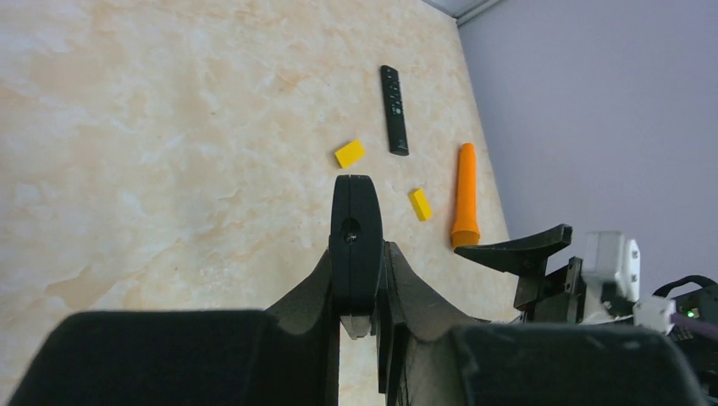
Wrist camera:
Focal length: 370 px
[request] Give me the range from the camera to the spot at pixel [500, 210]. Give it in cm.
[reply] 83.5
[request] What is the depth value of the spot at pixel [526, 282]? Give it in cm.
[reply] 38.0
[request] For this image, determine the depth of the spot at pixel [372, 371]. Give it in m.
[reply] 0.467
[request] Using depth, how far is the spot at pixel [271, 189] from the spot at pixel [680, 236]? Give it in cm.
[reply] 74.3
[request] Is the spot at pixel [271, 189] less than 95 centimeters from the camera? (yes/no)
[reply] yes
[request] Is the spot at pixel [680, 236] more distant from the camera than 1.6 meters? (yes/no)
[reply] no
